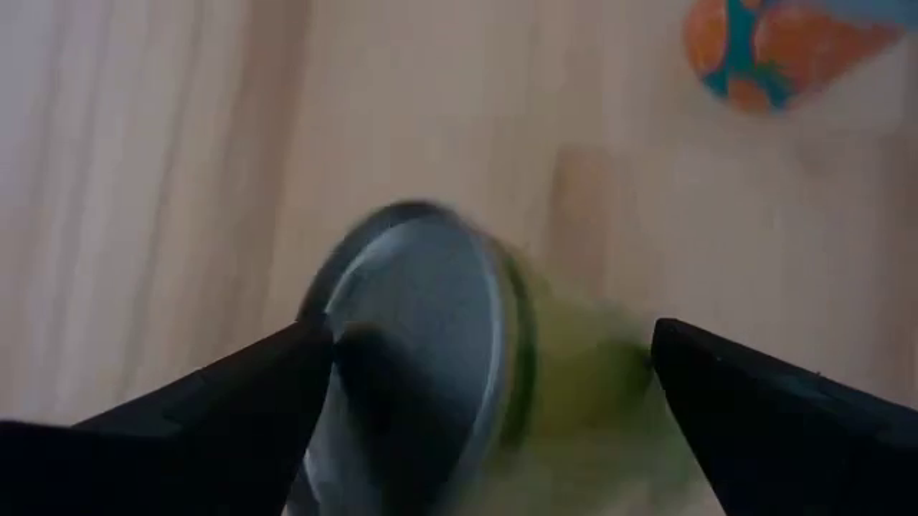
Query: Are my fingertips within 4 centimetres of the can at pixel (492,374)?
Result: yes
